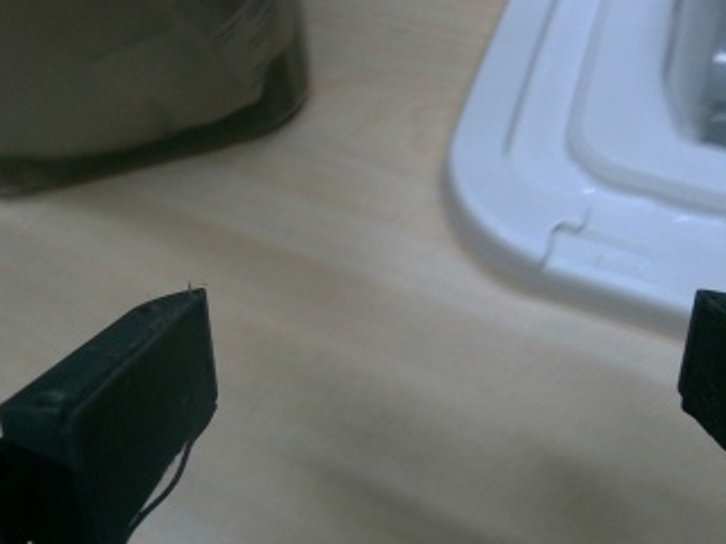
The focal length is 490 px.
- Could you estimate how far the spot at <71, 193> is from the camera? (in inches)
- 6.9 inches
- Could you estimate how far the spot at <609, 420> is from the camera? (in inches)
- 4.7 inches
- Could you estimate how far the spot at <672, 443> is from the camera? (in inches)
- 4.5 inches
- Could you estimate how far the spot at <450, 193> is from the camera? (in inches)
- 5.9 inches
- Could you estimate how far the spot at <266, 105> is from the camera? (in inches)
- 6.7 inches
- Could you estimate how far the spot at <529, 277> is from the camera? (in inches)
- 5.5 inches
